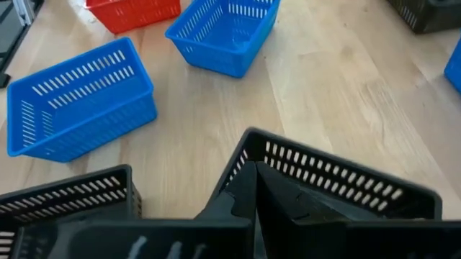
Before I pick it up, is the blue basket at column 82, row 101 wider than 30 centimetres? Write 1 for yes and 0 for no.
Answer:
0
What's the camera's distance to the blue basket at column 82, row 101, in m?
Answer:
0.319
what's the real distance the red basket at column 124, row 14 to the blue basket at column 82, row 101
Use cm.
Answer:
15.9
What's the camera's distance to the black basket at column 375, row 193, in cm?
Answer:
19.2
